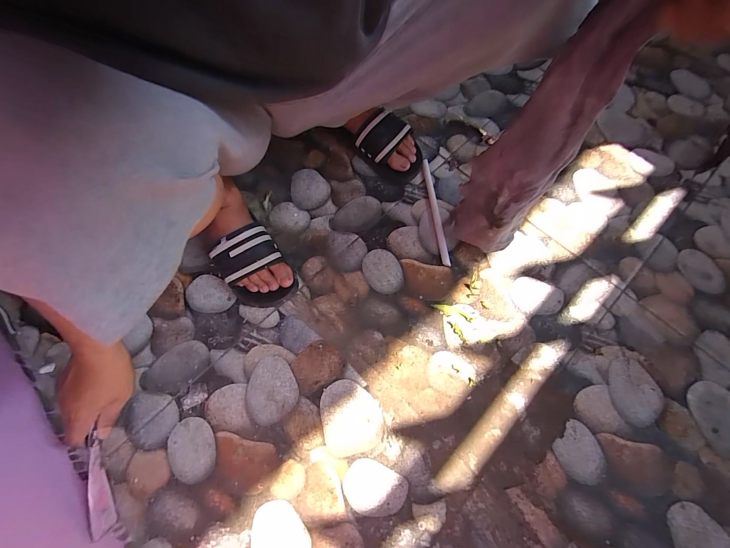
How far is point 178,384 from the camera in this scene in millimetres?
486

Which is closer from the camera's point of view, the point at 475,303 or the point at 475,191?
the point at 475,191

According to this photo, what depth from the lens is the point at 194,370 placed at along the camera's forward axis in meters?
0.495

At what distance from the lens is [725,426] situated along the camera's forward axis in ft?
1.535

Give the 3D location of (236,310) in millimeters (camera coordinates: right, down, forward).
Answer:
(-218, 62, 531)

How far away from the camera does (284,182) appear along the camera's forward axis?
2.058 ft

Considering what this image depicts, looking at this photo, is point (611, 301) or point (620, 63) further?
point (611, 301)

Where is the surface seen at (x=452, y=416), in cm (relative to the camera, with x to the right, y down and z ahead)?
(13.4, 21.7, 47.7)

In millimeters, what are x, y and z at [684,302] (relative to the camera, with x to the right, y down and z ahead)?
(565, 50, 552)

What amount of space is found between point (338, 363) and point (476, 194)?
33.9 centimetres

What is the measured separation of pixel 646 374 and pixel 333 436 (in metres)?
0.499

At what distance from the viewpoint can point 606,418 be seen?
472 millimetres

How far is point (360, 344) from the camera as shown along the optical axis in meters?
0.511

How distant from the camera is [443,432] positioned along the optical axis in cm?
46.5

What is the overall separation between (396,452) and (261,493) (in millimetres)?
196

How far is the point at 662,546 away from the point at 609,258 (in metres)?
0.426

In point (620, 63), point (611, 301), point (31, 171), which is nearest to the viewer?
point (31, 171)

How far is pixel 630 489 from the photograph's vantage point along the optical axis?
1.441 ft

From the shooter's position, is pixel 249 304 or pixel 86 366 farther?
pixel 249 304

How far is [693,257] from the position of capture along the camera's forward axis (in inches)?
23.10

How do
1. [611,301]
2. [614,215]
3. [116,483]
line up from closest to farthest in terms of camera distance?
[116,483] < [611,301] < [614,215]

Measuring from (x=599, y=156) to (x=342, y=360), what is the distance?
69.8 cm

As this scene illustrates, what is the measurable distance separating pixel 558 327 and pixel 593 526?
0.272 meters
